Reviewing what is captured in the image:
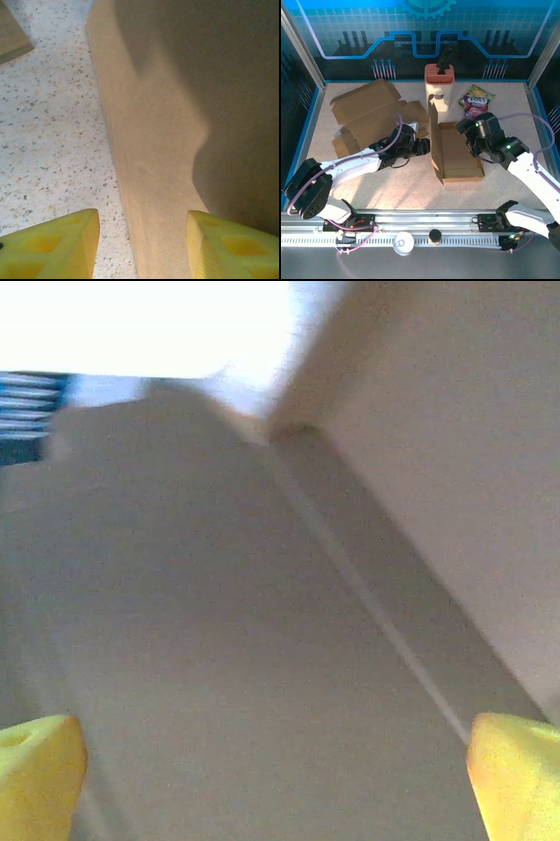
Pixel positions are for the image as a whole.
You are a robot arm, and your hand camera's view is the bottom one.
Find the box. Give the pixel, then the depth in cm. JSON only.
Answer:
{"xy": [243, 632], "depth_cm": 23.4}

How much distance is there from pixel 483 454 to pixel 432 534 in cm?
5.3

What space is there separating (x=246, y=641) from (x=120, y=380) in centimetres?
38.2

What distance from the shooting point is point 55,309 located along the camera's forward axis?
0.885 feet

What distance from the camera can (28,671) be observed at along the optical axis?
19.6 centimetres

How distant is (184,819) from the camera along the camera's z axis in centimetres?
18.3

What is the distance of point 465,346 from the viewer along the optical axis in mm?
252

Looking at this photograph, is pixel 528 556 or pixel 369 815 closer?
pixel 369 815

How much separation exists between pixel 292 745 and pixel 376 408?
0.202m

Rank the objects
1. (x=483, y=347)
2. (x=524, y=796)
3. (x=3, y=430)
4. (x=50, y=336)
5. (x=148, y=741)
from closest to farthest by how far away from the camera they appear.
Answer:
(x=524, y=796) < (x=148, y=741) < (x=483, y=347) < (x=50, y=336) < (x=3, y=430)

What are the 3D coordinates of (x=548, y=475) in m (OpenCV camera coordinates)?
(0.131, -0.042, 0.235)

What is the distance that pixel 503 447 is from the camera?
9.76 inches

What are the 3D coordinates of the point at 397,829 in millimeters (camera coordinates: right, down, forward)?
(50, 114, 202)

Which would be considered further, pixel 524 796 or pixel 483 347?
pixel 483 347

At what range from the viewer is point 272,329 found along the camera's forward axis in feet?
1.121

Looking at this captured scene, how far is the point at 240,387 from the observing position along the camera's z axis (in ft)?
1.226

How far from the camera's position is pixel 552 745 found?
76mm

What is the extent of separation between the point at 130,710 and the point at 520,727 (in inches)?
6.32
